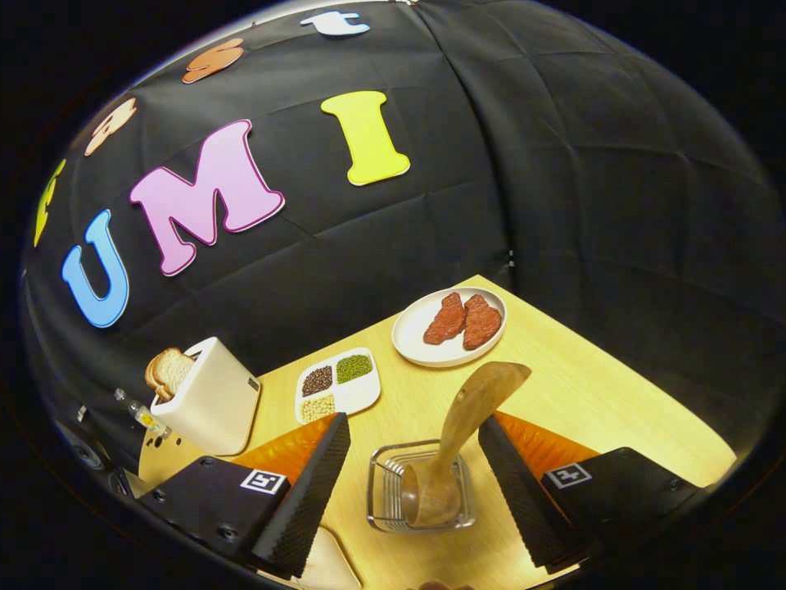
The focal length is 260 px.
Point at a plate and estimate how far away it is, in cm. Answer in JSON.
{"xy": [431, 355], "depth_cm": 40.3}
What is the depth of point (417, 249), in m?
0.68
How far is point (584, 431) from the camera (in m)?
0.20
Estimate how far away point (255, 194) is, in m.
0.47
